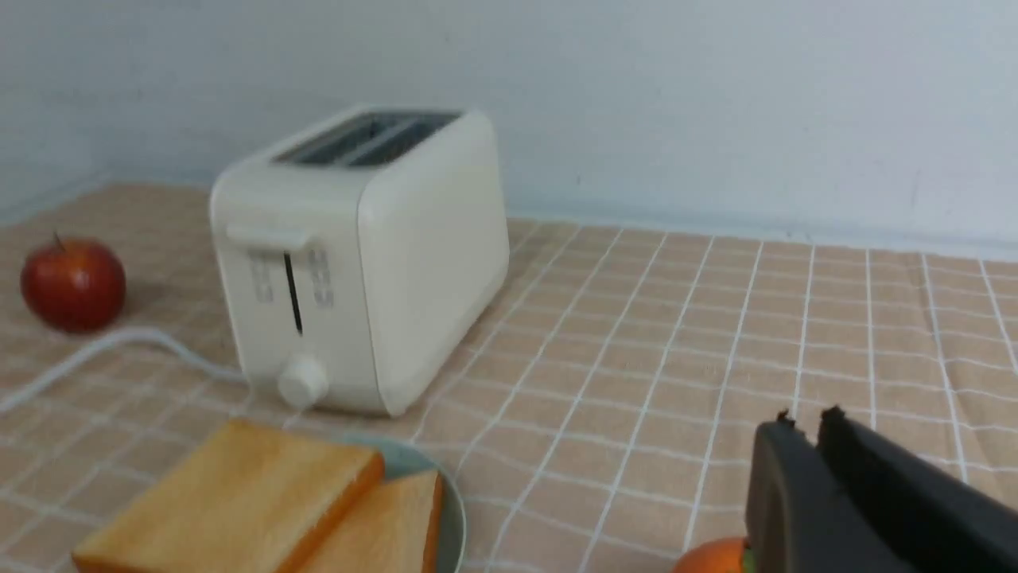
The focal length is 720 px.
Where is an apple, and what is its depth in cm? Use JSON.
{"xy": [74, 282], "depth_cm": 61.7}
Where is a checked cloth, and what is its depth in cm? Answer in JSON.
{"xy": [636, 359], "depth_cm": 55.7}
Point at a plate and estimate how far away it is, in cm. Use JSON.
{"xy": [445, 508], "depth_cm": 40.7}
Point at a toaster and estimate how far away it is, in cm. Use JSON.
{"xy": [359, 263], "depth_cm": 43.4}
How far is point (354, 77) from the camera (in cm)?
87.3
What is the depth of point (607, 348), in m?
0.575
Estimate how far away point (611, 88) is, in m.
0.764
